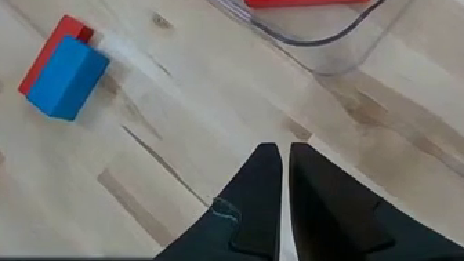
Question: Would you say the blue block at pixel x=75, y=69 is narrower than 2.6 in?
Answer: Yes

Question: Toward which side of the image, left or right, must the blue block at pixel x=75, y=69 move to be horizontally centred?
Answer: right

